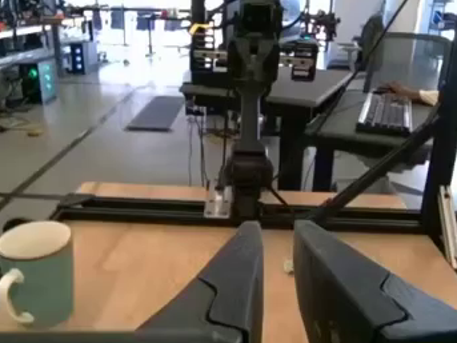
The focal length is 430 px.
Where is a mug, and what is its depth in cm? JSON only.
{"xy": [33, 294], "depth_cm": 54.4}
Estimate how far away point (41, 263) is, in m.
0.532
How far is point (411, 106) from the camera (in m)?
1.413
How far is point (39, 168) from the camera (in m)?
3.199
